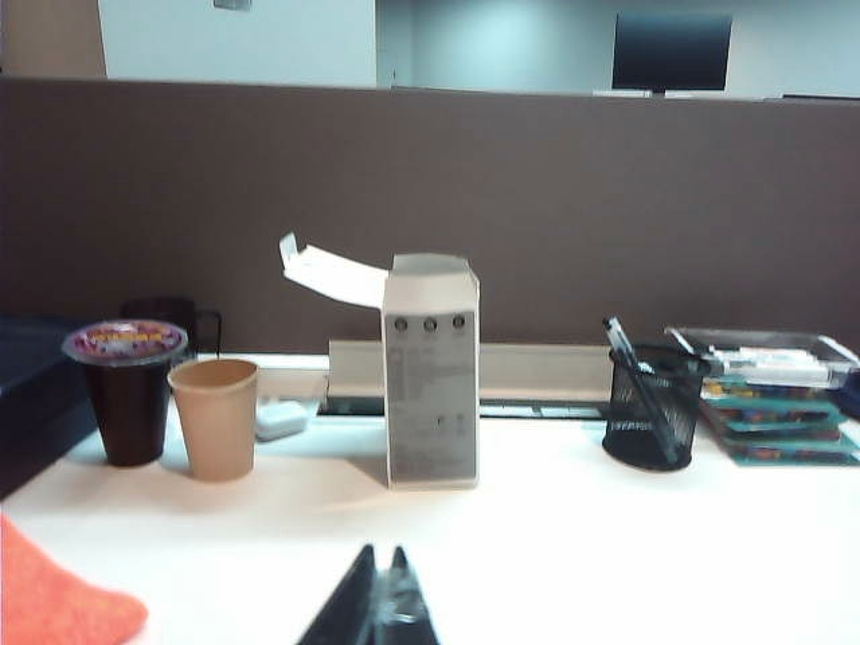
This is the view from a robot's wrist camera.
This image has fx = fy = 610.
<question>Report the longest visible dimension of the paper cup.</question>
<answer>10.6 centimeters, roughly.</answer>
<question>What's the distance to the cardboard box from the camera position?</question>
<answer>About 49.5 centimeters from the camera.</answer>
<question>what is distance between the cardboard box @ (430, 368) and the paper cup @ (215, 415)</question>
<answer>Approximately 18.4 centimeters.</answer>
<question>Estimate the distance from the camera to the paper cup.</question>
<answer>The paper cup sits about 50.9 centimeters away.</answer>
